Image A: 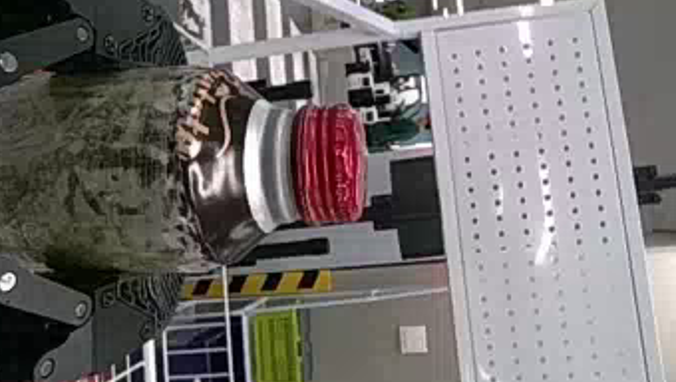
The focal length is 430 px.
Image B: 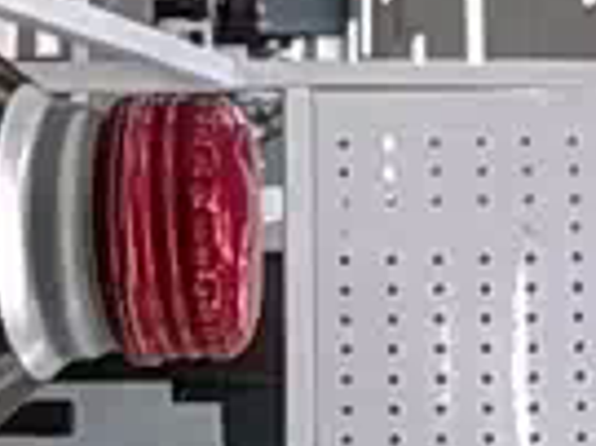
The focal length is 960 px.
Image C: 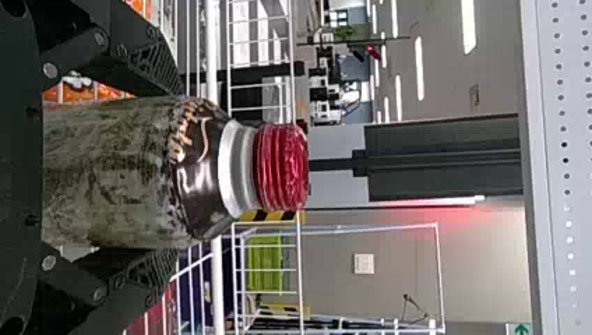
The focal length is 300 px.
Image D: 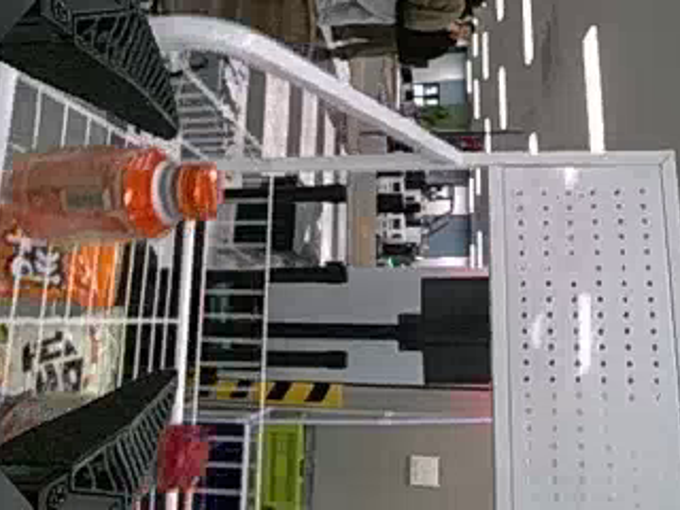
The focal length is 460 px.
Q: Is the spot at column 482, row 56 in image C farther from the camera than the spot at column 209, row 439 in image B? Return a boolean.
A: True
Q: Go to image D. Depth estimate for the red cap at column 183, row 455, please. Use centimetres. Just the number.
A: 27.5
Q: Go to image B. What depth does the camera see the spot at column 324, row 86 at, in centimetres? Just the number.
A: 53.3
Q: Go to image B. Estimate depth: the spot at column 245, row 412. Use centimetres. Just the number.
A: 146.1
